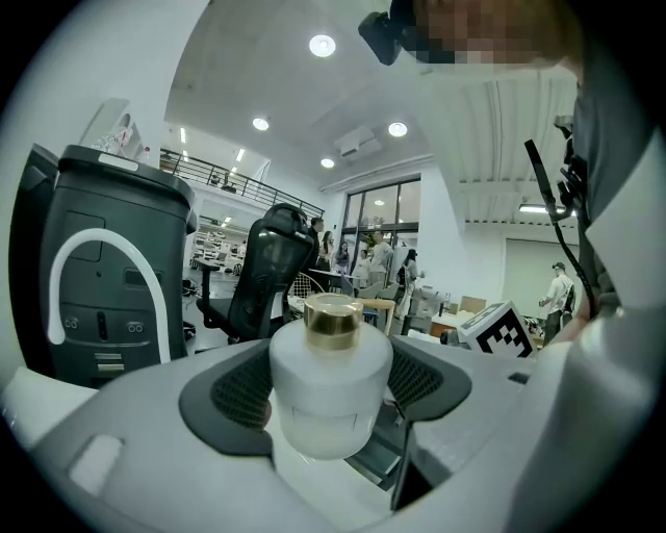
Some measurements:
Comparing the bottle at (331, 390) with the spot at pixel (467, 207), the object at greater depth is the spot at pixel (467, 207).
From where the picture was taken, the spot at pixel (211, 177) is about 3.84 metres away.
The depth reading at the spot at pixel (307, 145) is 4.69 metres.
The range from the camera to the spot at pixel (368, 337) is 0.10 metres.
